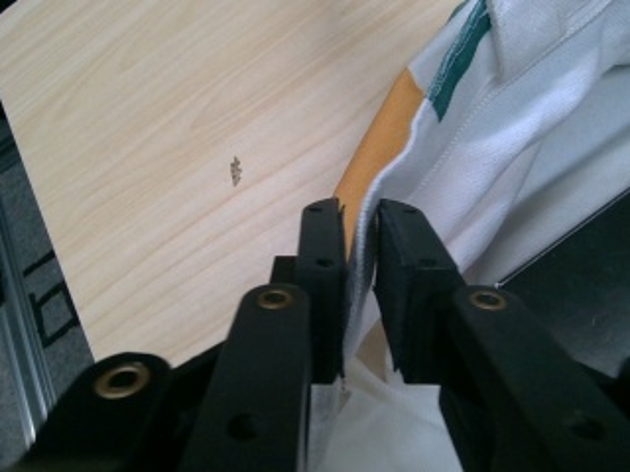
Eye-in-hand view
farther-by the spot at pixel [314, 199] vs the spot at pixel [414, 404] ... 4 centimetres
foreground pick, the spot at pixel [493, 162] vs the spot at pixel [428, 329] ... The spot at pixel [428, 329]
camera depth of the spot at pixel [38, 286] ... 104 centimetres
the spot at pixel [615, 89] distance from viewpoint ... 17 centimetres
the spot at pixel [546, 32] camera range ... 12 centimetres
